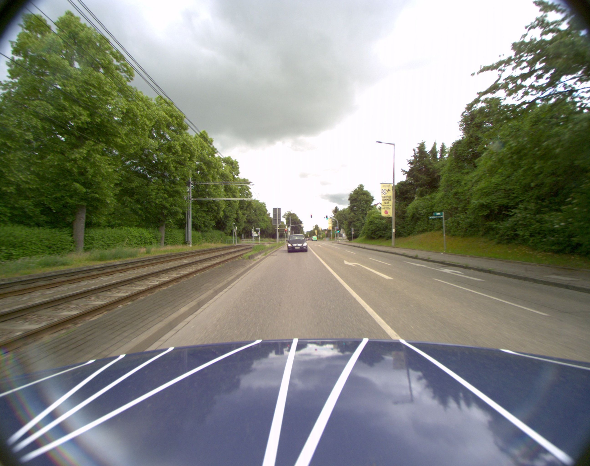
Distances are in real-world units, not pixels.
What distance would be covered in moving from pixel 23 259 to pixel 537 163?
22293mm

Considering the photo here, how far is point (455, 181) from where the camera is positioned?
17599mm

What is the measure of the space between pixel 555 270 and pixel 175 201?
26.5m

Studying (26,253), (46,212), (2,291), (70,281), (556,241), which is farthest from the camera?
(46,212)

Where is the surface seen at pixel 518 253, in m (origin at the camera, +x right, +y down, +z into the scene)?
(11.22, 0.93, 10.46)

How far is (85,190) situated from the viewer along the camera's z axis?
12370 millimetres

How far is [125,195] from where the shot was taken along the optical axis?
18.2 meters

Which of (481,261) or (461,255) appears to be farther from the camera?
(461,255)

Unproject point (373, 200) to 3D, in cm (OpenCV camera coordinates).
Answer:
(1711, -771, 4600)

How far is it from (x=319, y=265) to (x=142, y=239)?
1609 centimetres

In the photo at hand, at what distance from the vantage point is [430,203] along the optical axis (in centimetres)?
2073

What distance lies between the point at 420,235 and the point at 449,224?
396 cm

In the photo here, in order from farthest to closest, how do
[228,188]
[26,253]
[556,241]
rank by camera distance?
[228,188], [26,253], [556,241]

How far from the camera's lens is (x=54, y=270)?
922 centimetres

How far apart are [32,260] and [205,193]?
64.3 ft

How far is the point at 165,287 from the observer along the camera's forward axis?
6.34 m

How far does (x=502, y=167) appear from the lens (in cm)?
749

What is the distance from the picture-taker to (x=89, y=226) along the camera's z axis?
48.8ft

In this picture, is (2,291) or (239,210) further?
(239,210)

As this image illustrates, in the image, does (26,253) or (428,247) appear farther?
(428,247)

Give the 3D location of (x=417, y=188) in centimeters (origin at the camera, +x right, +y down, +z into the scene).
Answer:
(1413, -543, 2413)

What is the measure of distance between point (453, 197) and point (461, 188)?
32.7 inches

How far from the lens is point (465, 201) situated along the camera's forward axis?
16.2m
